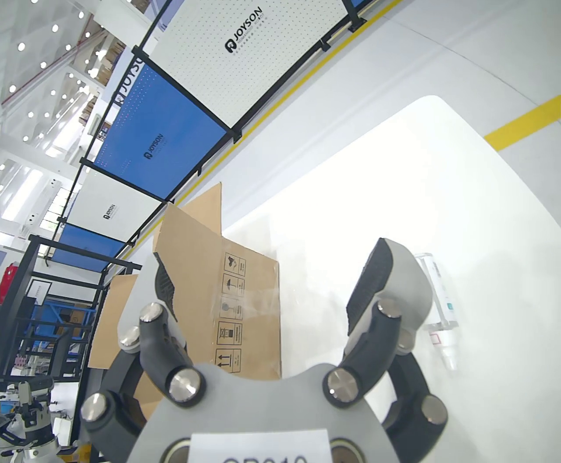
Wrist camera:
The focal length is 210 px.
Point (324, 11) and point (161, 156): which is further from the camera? Point (161, 156).
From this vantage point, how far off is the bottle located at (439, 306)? 0.239 m.
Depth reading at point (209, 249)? 0.329 m.
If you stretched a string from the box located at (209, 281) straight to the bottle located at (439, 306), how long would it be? 0.297 m.
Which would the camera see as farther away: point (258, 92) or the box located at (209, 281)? Point (258, 92).
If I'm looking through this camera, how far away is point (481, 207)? 0.269 m.
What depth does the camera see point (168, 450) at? 0.046 m.
